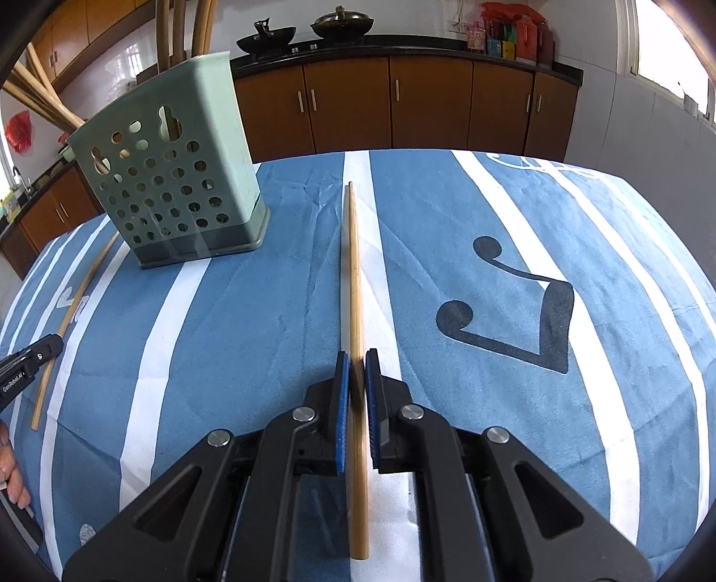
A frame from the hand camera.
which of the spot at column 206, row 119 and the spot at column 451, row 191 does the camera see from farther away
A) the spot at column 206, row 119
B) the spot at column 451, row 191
B
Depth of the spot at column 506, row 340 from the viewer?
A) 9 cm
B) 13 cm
B
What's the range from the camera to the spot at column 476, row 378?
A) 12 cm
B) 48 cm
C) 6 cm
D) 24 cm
A
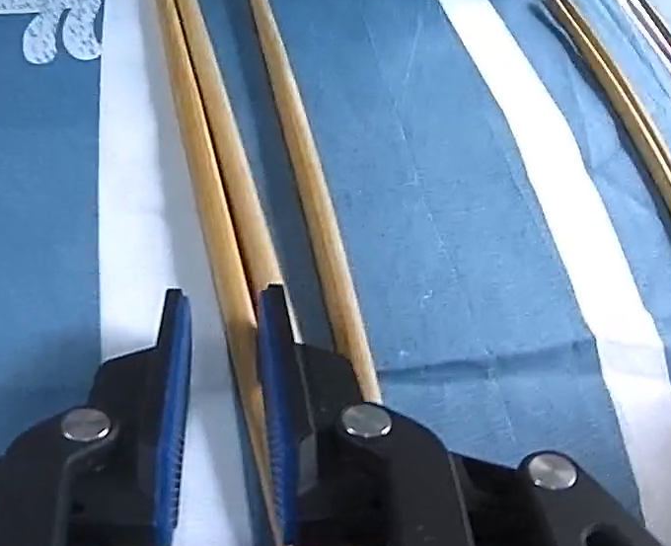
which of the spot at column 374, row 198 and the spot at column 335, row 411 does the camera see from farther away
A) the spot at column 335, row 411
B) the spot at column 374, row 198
B
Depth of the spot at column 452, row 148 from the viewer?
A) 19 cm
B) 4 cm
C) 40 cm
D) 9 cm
A
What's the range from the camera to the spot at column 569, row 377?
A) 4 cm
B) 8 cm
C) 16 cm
C
